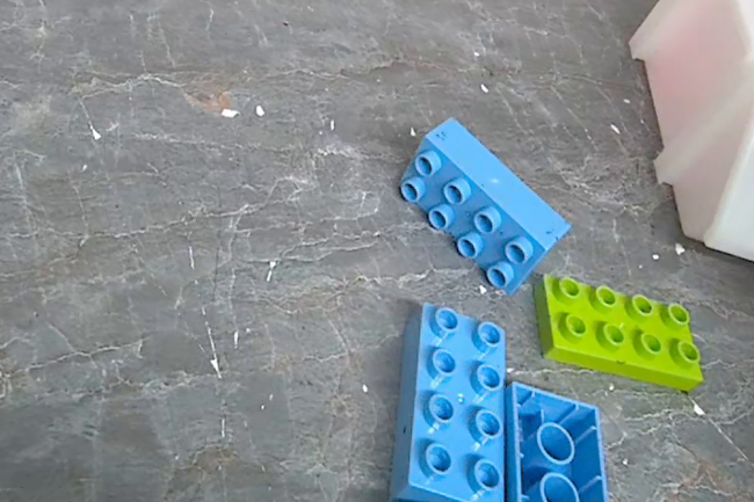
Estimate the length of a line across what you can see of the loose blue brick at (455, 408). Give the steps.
Physical span ≈ 3.4 cm
Edges: (402, 405), (505, 412)
Span in the image = √((505 − 402)² + (412 − 405)²) = 103 px
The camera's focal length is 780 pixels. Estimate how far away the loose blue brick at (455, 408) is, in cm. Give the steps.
Depth = focal length × physical span ÷ span in the image = 780 × 3.4 ÷ 103 = 25.7 cm
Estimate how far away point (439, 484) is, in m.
0.243
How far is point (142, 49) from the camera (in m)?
0.351
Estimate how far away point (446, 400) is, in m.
0.256
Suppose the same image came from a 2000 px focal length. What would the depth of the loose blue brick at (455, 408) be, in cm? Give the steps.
Depth = focal length × physical span ÷ span in the image = 2000 × 3.4 ÷ 103 = 66.0 cm
